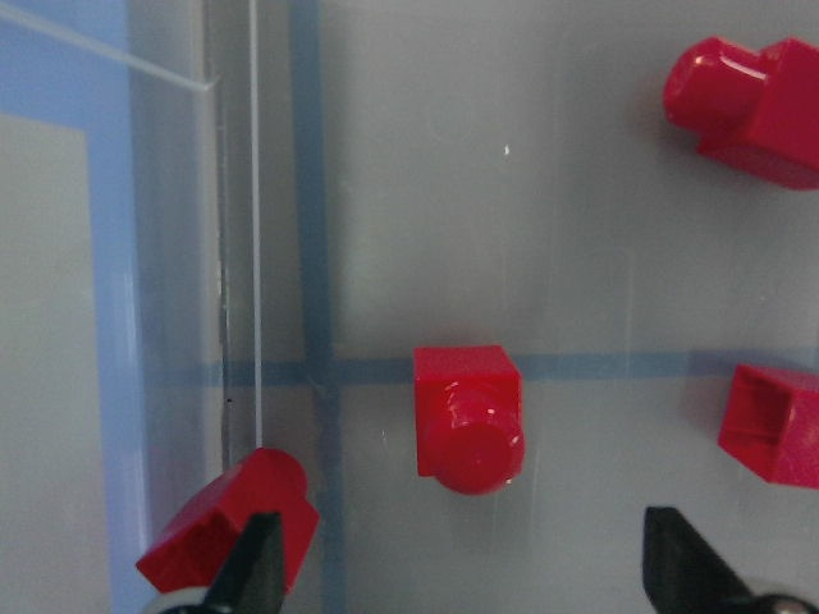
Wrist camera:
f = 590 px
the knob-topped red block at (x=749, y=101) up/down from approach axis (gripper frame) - Up: 0.115 metres.
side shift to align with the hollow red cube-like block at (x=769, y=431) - Right: 0.103 metres.
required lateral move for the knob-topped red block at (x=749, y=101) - Right.
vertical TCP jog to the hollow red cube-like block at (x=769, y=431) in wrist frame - Up: 0.014 metres.
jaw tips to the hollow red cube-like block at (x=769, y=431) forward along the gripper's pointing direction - 0.034 metres.
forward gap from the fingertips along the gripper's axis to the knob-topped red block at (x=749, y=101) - 0.021 metres.
